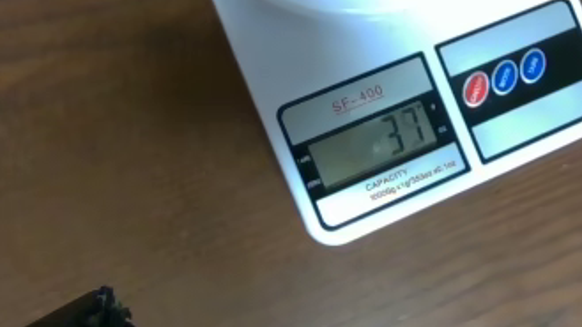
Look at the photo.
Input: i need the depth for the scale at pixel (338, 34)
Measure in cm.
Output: 23.9
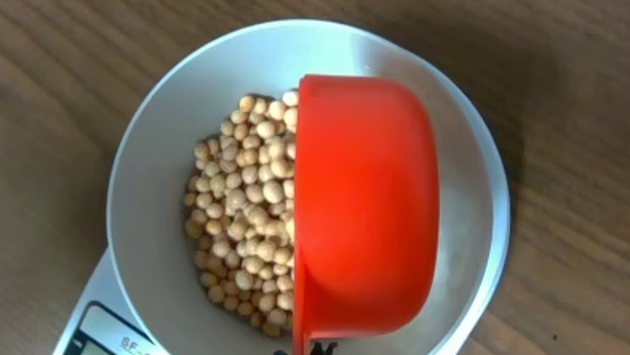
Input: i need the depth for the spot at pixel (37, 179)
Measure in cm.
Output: 26.0
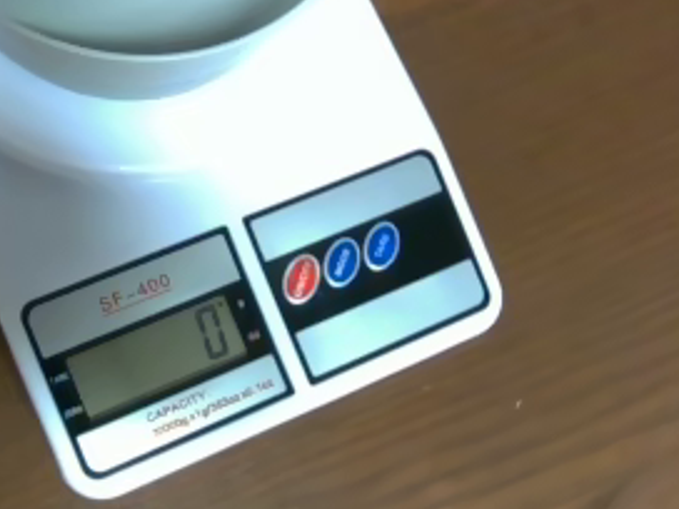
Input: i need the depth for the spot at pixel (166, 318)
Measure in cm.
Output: 23.6
